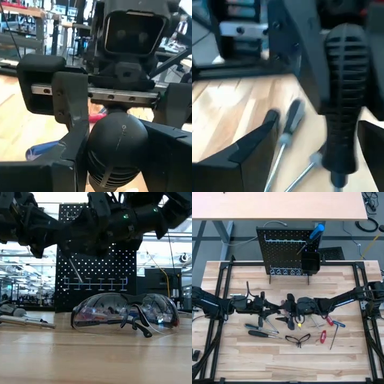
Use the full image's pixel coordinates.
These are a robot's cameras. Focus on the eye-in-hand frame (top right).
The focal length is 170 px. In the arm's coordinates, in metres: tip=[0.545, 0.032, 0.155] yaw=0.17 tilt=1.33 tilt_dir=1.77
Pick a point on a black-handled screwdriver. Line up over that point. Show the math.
Black-handled screwdriver: pixel (344, 80)
Going straight down, the gripper lands at: (318, 125)
Offset right in the picture ≈ 0.014 m
Offset up in the picture ≈ -0.007 m (measured parallel to the ground, though from here the point appears above the landing spot)
Picture right, in the arm's axes = (cos(yaw), sin(yaw)) = (cos(0.17), sin(0.17)) = (0.986, 0.169)
Picture up, in the arm's axes = (-sin(yaw), cos(yaw)) = (-0.169, 0.986)
Move = offset right × picture right + offset up × picture up = 0.014 × (0.986, 0.169) + (-0.007) × (-0.169, 0.986) = (0.015, -0.005) m
Target = tip + move = (0.545, 0.032) + (0.015, -0.005) = (0.560, 0.027) m
Length of the move = √(0.015² + (-0.005)²) = 0.016 m
Lined up before moving (within 0.02 m)? 0.016 < 0.02, so yes
